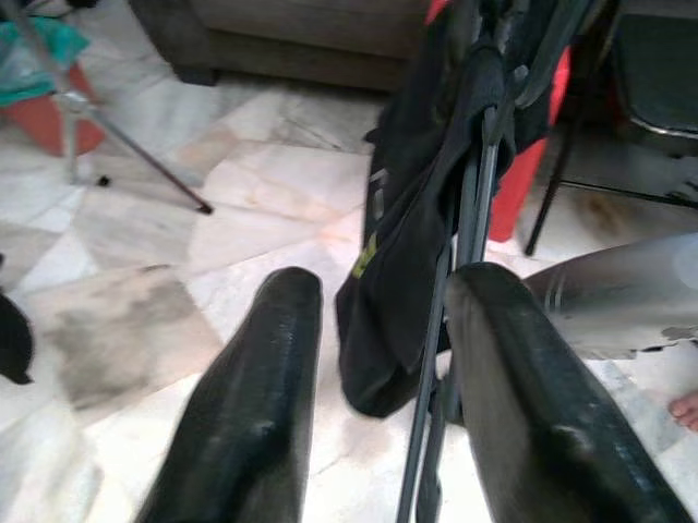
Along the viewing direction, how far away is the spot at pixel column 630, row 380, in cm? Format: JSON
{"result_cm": 89.7}

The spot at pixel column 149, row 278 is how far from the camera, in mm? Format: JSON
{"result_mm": 1010}

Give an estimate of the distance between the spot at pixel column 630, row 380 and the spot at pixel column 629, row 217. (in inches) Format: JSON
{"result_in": 17.3}

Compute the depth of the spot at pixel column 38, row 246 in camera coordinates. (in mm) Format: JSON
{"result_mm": 1047}

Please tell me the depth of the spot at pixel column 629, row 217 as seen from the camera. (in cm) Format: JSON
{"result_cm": 111.6}

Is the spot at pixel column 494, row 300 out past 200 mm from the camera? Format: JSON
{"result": false}

